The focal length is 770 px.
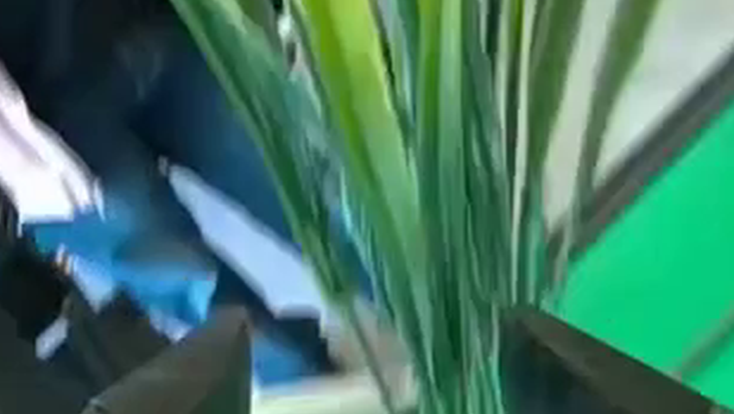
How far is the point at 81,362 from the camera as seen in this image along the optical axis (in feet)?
1.441

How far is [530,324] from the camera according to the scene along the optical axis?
9.9cm

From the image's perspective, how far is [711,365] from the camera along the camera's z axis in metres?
0.332

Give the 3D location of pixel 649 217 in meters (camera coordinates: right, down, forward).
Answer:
(0.137, 0.005, 0.390)

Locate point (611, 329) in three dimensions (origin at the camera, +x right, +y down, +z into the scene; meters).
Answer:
(0.109, 0.055, 0.358)

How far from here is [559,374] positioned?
0.087 metres

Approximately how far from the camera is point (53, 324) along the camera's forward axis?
1.532ft

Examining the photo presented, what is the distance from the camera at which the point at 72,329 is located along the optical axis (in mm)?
460

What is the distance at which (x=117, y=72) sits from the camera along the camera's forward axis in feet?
2.323

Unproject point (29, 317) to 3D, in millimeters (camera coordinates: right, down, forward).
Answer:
(-213, 69, 467)

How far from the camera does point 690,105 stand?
1.389 ft

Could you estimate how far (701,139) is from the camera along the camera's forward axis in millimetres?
410
